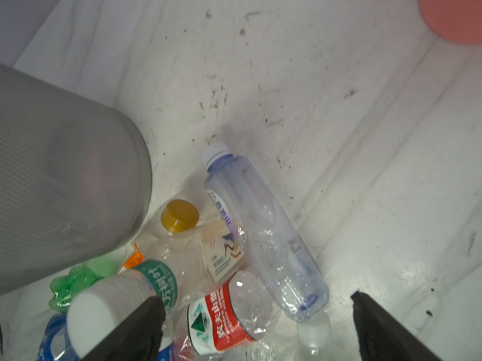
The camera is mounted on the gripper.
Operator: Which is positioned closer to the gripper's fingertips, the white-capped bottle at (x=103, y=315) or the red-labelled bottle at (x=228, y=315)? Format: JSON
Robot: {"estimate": "white-capped bottle"}
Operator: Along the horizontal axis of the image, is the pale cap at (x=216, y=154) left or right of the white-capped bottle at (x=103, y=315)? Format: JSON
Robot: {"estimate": "right"}
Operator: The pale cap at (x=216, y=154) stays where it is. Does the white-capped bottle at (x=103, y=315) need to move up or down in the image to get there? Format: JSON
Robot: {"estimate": "up"}
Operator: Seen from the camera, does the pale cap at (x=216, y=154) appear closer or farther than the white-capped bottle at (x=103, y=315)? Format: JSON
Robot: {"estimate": "farther"}
